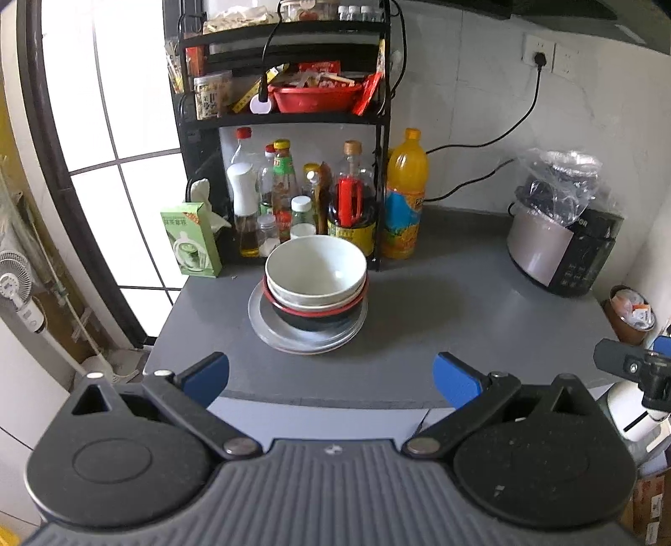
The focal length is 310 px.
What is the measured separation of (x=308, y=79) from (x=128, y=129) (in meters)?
0.58

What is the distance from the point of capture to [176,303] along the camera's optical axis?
22.99 inches

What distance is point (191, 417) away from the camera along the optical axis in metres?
0.07

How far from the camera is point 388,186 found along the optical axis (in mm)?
593

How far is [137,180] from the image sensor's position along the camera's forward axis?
0.78 meters

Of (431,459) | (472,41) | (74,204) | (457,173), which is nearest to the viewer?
(431,459)

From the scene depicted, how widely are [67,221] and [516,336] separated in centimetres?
140.0

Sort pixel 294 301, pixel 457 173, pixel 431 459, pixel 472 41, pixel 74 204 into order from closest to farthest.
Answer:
pixel 431 459 → pixel 294 301 → pixel 472 41 → pixel 457 173 → pixel 74 204

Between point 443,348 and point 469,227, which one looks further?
point 469,227

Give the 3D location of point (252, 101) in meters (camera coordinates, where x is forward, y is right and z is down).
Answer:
(0.507, -0.150, -0.337)

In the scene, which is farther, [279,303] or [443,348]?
[443,348]

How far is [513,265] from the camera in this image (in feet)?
2.23

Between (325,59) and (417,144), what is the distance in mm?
270

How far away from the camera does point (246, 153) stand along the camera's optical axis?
2.123 feet

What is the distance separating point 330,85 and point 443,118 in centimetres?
30.6

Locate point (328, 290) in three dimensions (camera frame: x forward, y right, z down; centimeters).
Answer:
(52.8, -0.7, 1.7)

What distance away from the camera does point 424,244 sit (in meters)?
0.73

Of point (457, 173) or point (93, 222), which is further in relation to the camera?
point (93, 222)

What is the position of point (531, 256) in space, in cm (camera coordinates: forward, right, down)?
(59.4, 44.4, -5.2)

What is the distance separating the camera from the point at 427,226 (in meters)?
0.78

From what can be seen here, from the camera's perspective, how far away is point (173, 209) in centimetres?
53.8

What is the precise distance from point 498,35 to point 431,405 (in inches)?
30.39

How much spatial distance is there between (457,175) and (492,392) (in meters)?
0.75
